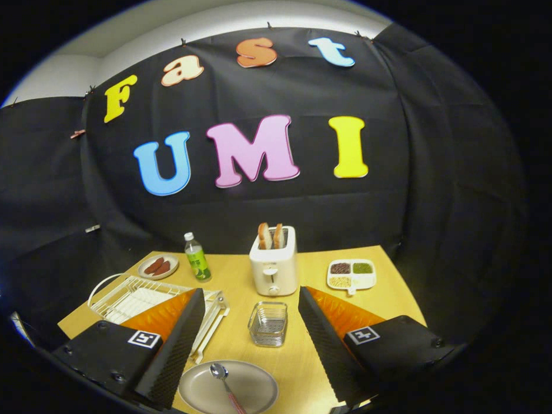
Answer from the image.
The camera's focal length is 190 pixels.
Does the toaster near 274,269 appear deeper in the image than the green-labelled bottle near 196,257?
Nope.

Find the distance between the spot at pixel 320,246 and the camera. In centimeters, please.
86.6

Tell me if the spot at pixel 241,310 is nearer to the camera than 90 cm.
Yep.

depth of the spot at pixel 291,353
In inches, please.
12.0

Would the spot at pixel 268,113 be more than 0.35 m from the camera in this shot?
Yep.

